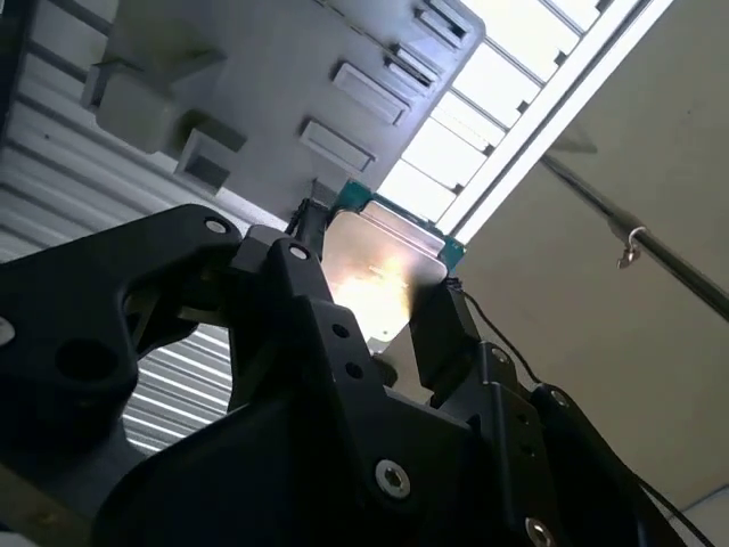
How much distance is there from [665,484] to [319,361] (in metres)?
2.65

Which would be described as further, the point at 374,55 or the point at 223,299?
the point at 374,55

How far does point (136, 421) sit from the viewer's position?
0.52 meters

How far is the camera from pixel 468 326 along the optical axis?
0.13 meters

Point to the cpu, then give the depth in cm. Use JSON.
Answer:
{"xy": [382, 268], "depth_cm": 14.3}

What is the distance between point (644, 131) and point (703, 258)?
0.51m

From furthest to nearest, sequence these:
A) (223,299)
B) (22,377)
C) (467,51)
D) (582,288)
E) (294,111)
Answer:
(582,288) → (294,111) → (467,51) → (223,299) → (22,377)

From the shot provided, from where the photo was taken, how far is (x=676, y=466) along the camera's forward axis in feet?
6.57

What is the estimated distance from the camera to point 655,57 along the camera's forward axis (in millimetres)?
1090

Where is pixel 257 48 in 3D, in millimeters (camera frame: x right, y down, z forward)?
(-74, -157, 313)

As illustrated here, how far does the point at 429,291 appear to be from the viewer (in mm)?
148

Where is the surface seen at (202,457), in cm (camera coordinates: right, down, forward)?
(-2.2, 2.5, 6.1)

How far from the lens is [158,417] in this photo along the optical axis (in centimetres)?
52.0

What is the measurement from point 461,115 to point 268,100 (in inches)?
5.81

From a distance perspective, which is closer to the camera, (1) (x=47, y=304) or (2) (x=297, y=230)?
(1) (x=47, y=304)

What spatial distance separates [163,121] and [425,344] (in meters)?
0.16

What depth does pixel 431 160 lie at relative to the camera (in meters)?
0.37

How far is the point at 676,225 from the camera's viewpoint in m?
1.34
